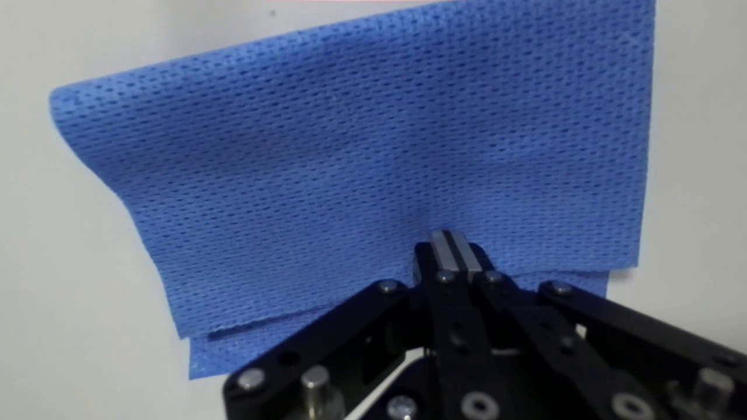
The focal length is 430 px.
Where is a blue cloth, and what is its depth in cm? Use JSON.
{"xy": [289, 149], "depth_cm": 15.0}
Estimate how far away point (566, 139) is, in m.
0.152
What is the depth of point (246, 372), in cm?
8.9
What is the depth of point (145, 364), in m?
0.211
